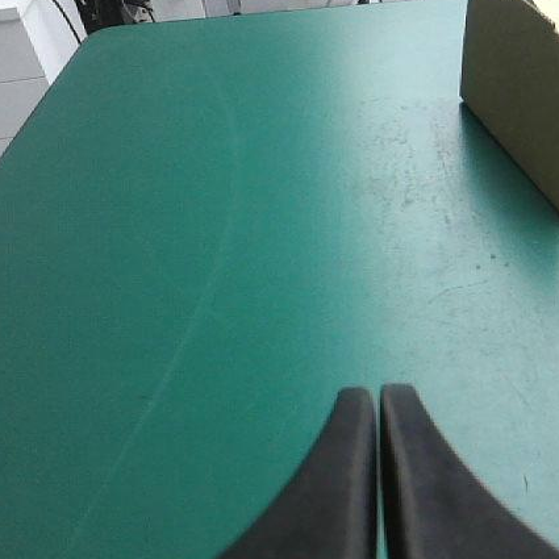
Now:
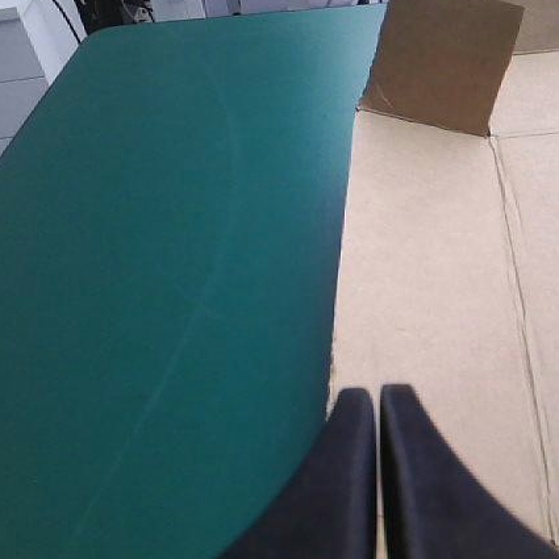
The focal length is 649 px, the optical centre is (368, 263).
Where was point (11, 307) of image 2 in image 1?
[11, 307]
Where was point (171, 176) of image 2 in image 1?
[172, 176]
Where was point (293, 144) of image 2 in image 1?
[295, 143]
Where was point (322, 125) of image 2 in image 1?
[324, 124]
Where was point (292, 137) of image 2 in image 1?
[293, 136]
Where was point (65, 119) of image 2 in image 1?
[65, 118]
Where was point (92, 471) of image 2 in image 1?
[93, 472]
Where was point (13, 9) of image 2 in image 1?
[14, 10]
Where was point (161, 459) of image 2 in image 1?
[162, 460]
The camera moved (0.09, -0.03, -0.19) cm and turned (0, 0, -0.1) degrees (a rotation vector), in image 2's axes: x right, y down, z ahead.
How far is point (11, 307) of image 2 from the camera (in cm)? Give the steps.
Same point in image 1: (11, 307)
Lens distortion: small
Without the rotation = (11, 307) rotated by (0, 0, 0.1) degrees = (11, 306)
Shift in y = 306 - 307 = -1 px, too small to triangulate
Depth by eye ≈ 39.9 cm
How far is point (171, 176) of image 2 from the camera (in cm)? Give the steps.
Same point in image 1: (172, 176)
Lens distortion: small
Without the rotation = (172, 176) rotated by (0, 0, 0.1) degrees = (172, 176)
Shift in x = 172 - 171 = 1 px, too small to triangulate
Depth by eye ≈ 49.3 cm
